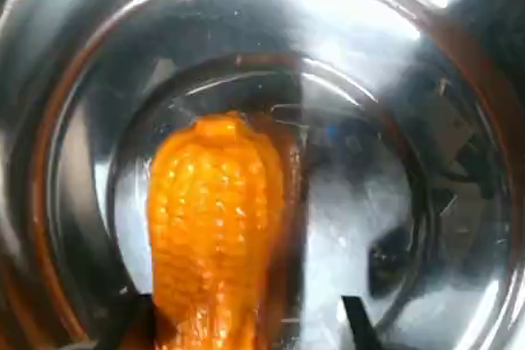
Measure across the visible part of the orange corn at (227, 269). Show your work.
True size ≈ 3.8 cm
Endpoints: (152, 269), (268, 269)
Size in the image = 268 - 152 = 116 px
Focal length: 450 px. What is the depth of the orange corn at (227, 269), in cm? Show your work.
Depth = focal length · true size / size in the image = 450 · 3.8 / 116 = 14.7 cm
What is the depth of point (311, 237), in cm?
17.4
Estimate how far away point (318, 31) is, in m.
0.166
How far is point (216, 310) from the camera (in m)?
0.142
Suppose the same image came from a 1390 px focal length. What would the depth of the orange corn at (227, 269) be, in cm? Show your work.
Depth = focal length · true size / size in the image = 1390 · 3.8 / 116 = 45.5 cm
